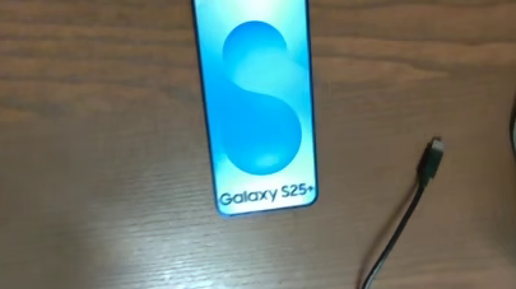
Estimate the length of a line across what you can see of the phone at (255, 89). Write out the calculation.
Physical size ≈ 7.3 cm
Opposite edges: (204, 96), (311, 83)
Size in the image = √((311 − 204)² + (96 − 83)²) = 108 px
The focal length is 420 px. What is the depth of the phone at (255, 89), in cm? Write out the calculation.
Depth = focal length × physical size ÷ size in the image = 420 × 7.3 ÷ 108 = 28.4 cm
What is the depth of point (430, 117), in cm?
31.2
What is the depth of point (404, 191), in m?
0.33
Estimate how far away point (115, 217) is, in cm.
29.1
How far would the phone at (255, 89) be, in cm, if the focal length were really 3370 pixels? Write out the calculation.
Depth = focal length × physical size ÷ size in the image = 3370 × 7.3 ÷ 108 = 227.8 cm
